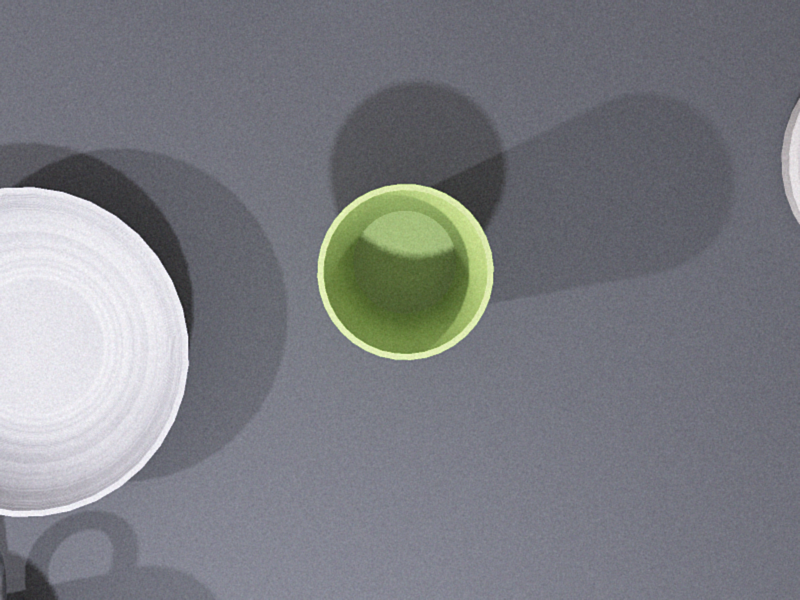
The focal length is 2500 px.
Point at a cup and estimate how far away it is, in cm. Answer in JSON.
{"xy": [405, 272], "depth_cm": 139.4}
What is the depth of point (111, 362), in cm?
139.6
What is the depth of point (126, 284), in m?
1.382
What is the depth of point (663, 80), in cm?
139.1
